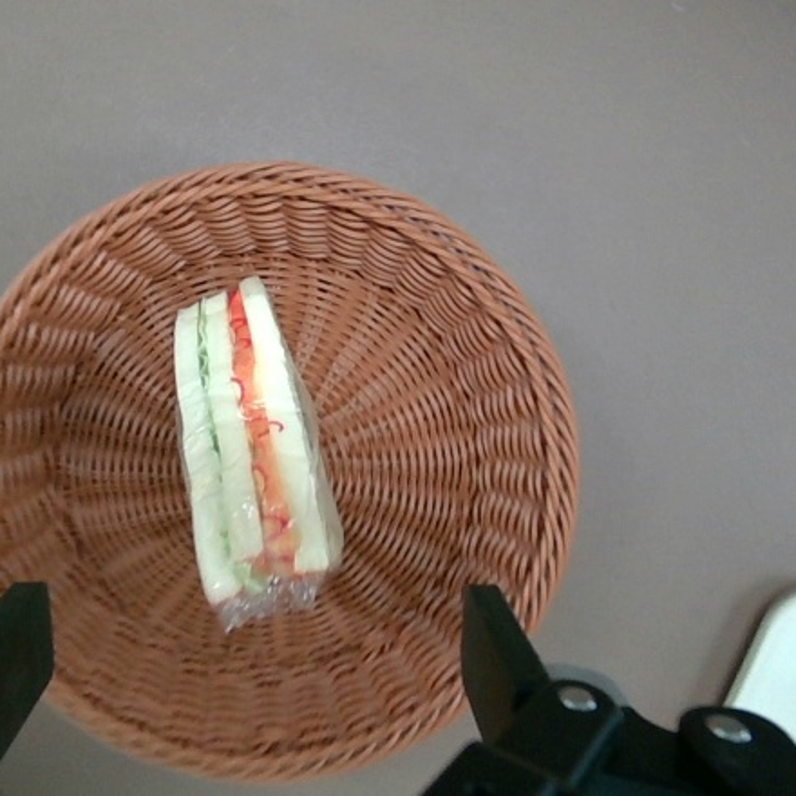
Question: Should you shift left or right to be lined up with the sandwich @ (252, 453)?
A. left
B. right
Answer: A

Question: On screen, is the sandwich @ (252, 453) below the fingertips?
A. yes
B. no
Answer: B

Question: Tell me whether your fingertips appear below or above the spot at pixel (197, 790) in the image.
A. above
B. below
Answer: A

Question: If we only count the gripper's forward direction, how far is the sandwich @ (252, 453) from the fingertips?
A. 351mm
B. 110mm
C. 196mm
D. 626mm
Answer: B

